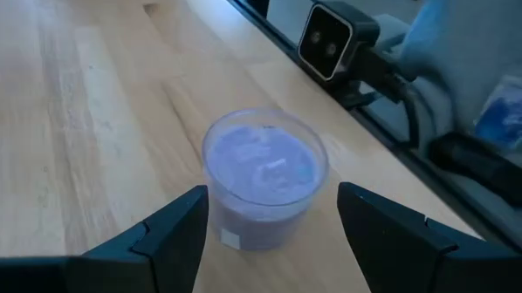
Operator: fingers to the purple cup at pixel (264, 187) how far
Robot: 0.2 in
